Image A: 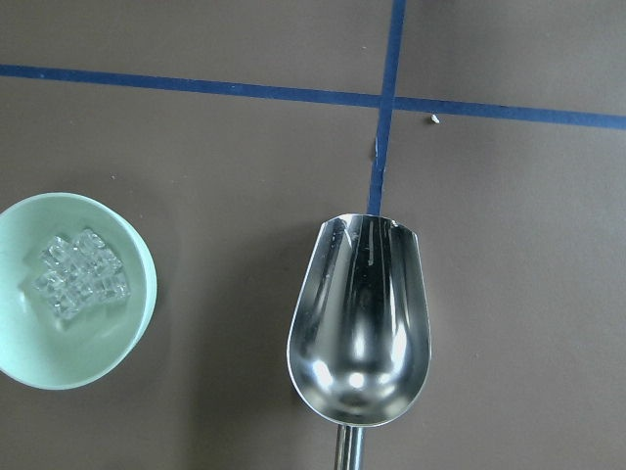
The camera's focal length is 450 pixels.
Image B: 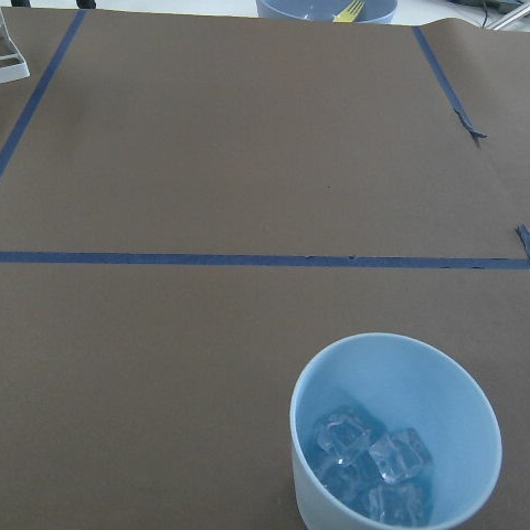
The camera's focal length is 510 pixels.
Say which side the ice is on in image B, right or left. right
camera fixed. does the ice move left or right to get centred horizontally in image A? right
